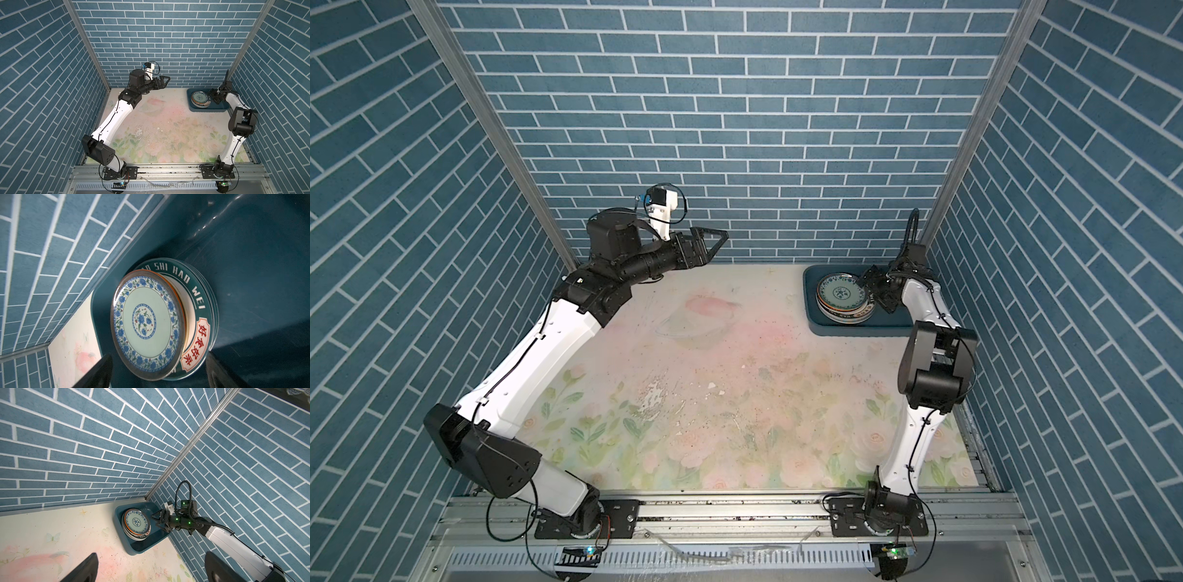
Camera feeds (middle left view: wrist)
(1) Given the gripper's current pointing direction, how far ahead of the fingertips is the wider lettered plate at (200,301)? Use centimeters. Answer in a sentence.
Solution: The forward offset of the wider lettered plate at (200,301) from the gripper's fingertips along the gripper's pointing direction is 6 cm.
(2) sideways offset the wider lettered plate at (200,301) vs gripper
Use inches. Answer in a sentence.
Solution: For the fingers to line up with the wider lettered plate at (200,301), the hand should shift 2 in to the right.
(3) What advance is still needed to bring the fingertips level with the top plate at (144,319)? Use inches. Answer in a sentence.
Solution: In the gripper's forward direction, the gap from the tips to the top plate at (144,319) measures 3 in.
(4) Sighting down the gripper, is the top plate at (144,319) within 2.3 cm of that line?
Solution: No.
